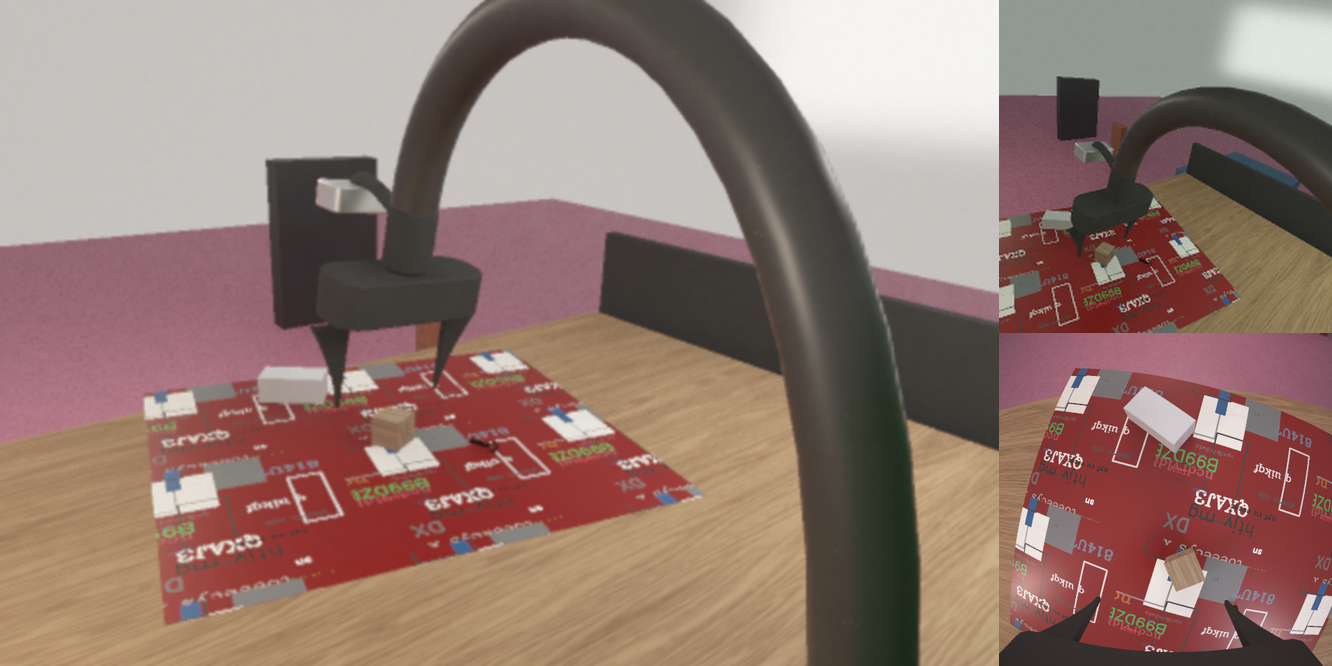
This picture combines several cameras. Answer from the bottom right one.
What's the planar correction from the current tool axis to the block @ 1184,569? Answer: right: 19 mm, up: 18 mm
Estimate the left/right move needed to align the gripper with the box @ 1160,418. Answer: left: 3 mm
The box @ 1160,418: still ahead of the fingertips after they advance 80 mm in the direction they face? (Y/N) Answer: N
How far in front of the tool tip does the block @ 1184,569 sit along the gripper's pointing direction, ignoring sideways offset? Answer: approximately 30 mm
